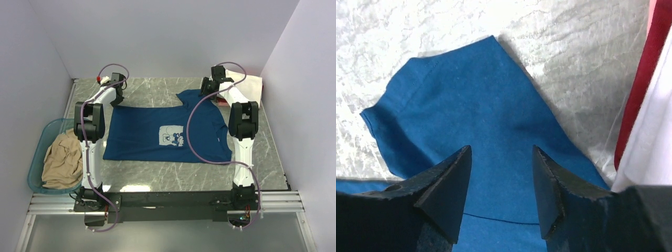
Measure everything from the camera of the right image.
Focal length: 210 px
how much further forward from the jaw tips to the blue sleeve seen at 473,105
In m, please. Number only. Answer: 0.042
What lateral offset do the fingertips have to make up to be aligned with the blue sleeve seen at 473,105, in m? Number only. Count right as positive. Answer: -0.025
